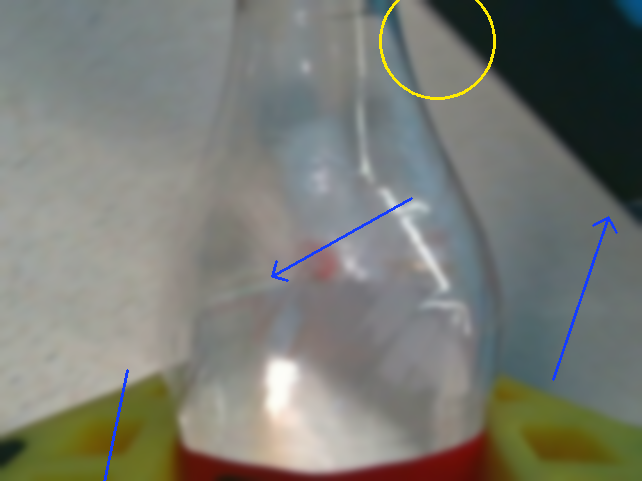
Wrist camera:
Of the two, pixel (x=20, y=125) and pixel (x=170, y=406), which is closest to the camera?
pixel (x=170, y=406)

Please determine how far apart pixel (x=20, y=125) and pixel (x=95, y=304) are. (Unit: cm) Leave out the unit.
11.4

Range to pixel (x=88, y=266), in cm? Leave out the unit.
27.6

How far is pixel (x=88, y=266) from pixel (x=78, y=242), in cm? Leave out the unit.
1.5

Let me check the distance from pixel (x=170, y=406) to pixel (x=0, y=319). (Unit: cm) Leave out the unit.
23.2

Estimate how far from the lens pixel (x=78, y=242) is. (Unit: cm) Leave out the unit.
27.5

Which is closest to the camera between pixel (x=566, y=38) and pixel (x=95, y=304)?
pixel (x=95, y=304)

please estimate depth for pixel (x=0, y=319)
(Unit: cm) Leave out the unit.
25.0

